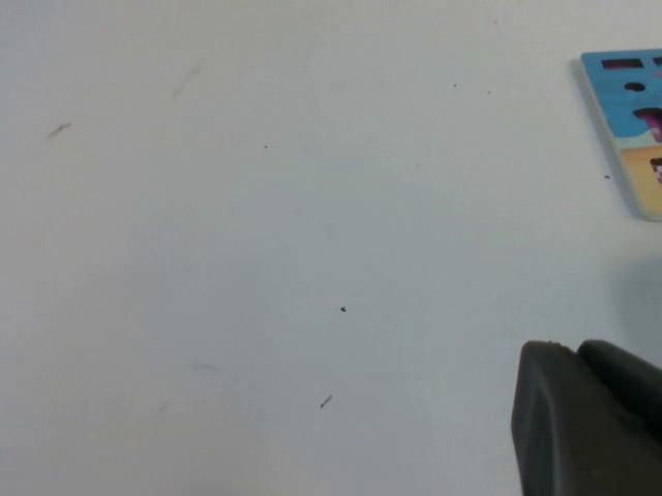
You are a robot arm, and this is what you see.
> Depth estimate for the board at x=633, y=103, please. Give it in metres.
0.384 m, roughly.
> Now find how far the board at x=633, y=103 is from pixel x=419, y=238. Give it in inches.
About 6.6 in apart.
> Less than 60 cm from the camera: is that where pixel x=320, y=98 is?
yep
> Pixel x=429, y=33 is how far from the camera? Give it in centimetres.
I'd say 47.4 cm.
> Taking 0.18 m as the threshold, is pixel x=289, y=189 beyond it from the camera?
yep
